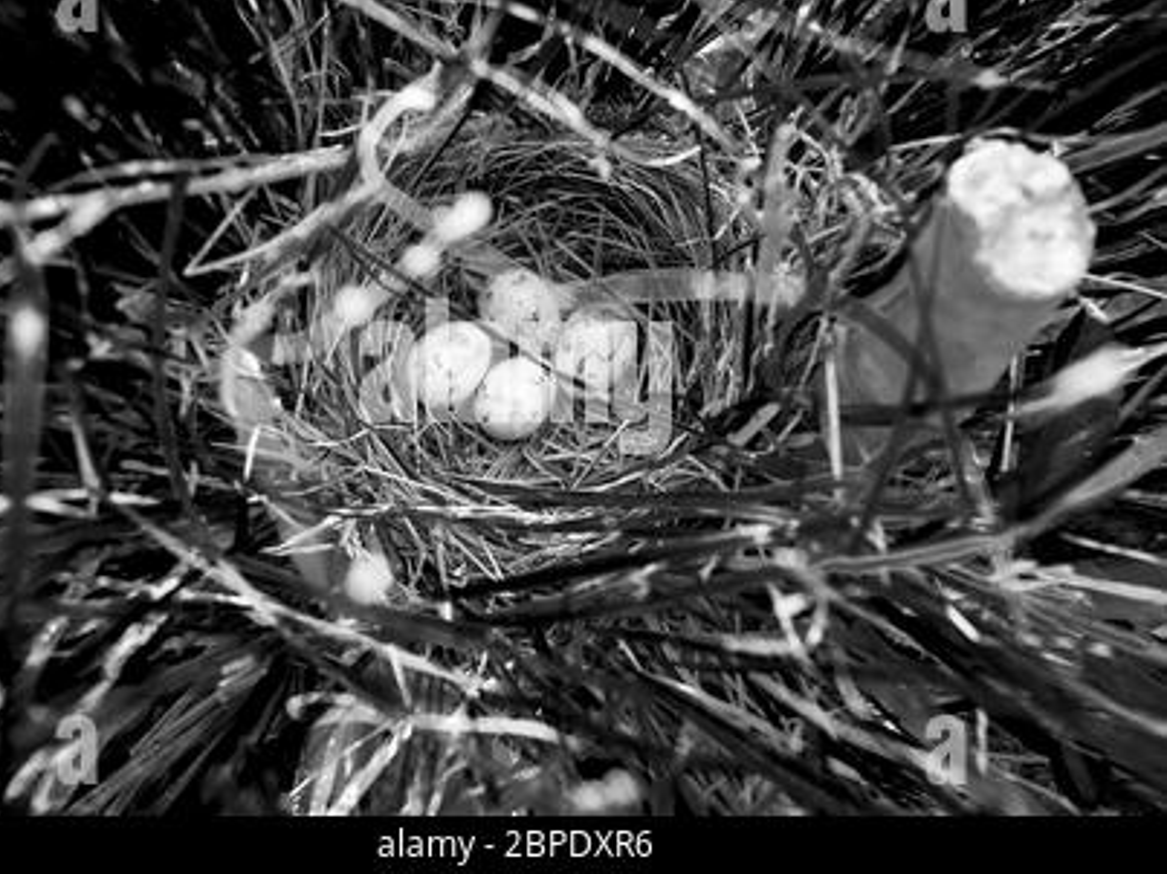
Depth to the white cylindrical stalk, please.
Options: 49 cm | 23 cm
23 cm

Is the speckled egg near column 447, row 366 further back in the scene than the point at column 1119, row 710?
Options: Yes | No
Yes

What is the depth value of the bird nest?
Options: 17 cm | 33 cm
33 cm

What is the distance between the camera and the point at column 1087, row 432?
Options: 15 cm | 27 cm
27 cm

The point at column 624, row 114 from the bird nest near column 586, row 447, distance?
Options: 7 cm | 19 cm | 11 cm | 4 cm
7 cm

